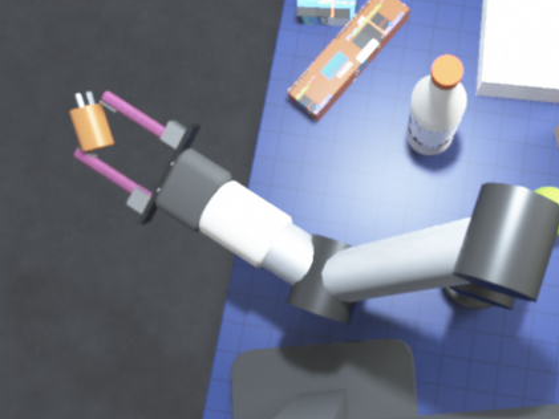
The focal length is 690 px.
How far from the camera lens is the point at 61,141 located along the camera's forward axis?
1.917 meters

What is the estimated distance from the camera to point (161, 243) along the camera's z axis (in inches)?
72.36

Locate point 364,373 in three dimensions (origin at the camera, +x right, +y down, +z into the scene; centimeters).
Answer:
(10.2, 19.7, 82.6)

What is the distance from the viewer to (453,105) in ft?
2.302

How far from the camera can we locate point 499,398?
2.649 ft

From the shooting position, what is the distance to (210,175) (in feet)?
2.466

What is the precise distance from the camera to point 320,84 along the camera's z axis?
2.836 ft

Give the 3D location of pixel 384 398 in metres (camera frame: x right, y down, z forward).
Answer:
(0.125, 0.226, 0.818)

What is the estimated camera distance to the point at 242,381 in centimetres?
84.5

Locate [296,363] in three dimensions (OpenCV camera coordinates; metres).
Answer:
(0.022, 0.185, 0.839)

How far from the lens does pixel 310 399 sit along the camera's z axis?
746 mm

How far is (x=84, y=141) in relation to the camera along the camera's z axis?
0.790 metres
